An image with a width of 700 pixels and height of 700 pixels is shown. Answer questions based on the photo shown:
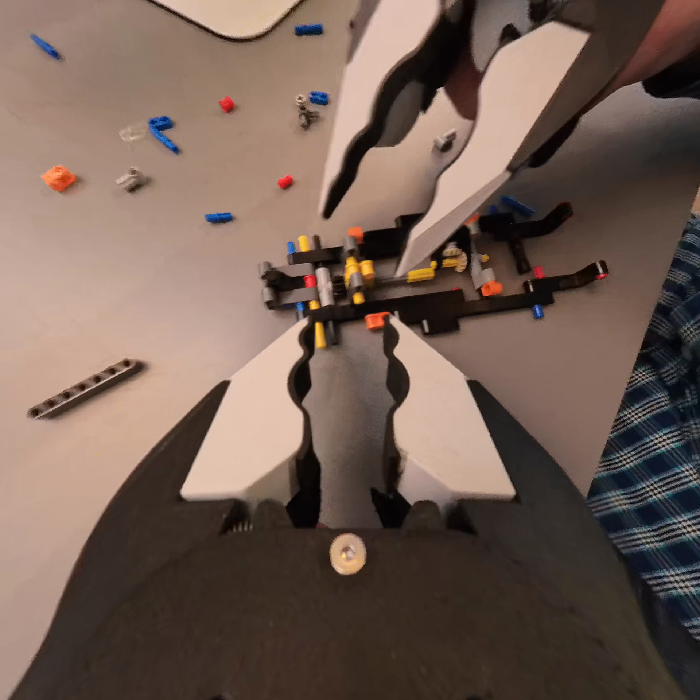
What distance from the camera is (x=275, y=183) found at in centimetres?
20.4

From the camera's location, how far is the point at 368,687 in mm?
37

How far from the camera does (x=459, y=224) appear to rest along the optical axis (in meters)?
0.132

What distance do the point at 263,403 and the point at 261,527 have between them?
0.035 m

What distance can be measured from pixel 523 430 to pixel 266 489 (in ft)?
0.214

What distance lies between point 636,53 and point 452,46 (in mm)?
73

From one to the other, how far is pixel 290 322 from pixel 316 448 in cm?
7.5

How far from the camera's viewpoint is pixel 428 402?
0.278 ft

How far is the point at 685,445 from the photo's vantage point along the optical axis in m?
0.175

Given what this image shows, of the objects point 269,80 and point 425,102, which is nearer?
point 425,102

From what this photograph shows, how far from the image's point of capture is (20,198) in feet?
0.628

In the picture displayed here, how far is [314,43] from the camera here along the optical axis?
240mm

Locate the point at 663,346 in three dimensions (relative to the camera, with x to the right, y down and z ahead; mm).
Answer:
(215, -2, 202)

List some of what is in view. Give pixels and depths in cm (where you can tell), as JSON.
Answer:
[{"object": "grey desk", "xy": [113, 284], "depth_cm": 18.0}, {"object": "lego assembly", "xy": [397, 280]}, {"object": "small grey connector", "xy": [130, 179], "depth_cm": 19.2}]

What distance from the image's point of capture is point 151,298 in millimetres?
179

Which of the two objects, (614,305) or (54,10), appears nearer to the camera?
(614,305)

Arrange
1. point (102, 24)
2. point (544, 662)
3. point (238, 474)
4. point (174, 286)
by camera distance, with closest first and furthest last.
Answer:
point (544, 662) < point (238, 474) < point (174, 286) < point (102, 24)

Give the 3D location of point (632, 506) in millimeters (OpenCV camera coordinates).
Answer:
(170, 94, 177)
